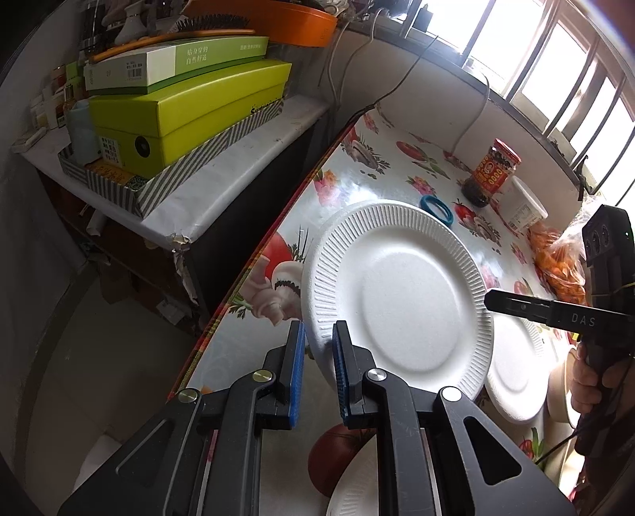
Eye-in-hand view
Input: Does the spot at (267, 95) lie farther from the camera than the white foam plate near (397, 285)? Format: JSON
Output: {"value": true}
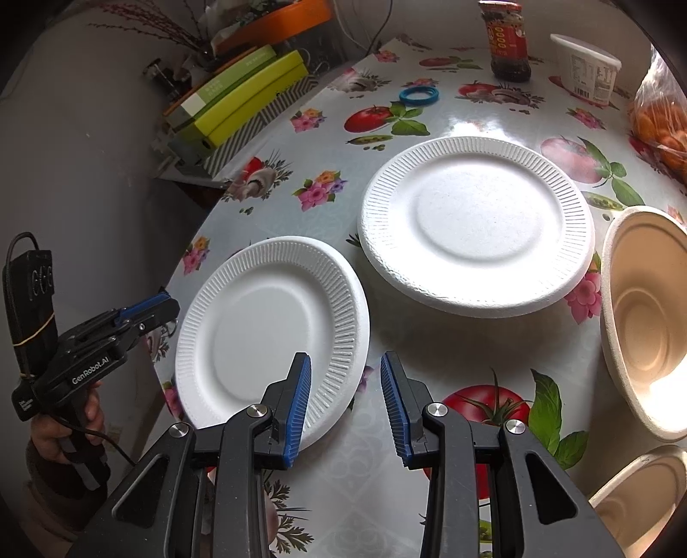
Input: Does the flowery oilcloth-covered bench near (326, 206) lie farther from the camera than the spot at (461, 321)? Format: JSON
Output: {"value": true}
